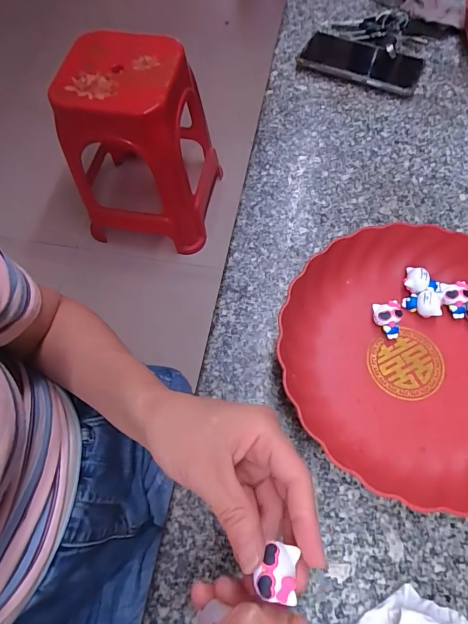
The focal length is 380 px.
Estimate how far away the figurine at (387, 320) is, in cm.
36.4
